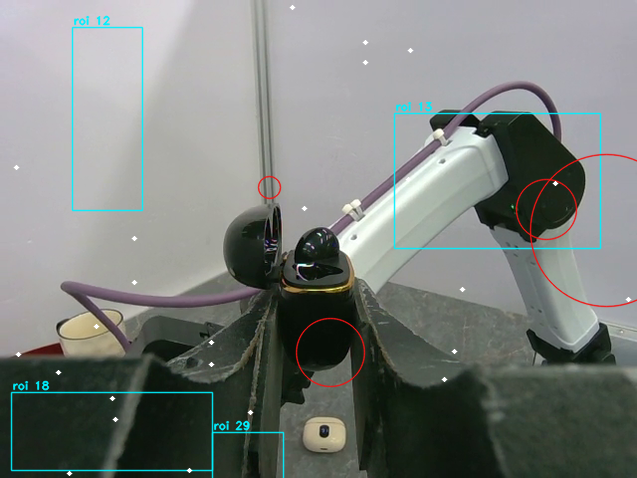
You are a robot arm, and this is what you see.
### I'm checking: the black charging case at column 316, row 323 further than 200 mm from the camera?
No

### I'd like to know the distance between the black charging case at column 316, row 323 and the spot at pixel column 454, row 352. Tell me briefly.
Close to 618 mm.

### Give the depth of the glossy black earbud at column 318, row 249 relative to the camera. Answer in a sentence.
The glossy black earbud at column 318, row 249 sits about 134 mm away.

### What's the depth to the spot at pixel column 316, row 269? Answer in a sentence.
The spot at pixel column 316, row 269 sits about 130 mm away.

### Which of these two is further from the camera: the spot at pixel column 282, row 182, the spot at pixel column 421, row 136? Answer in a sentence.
The spot at pixel column 282, row 182 lies farther out.

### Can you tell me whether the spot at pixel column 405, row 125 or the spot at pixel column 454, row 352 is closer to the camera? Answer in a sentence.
I'd say the spot at pixel column 454, row 352.

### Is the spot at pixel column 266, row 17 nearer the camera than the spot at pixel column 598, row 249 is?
No

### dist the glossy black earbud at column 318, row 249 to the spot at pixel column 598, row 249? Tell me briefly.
Close to 781 mm.

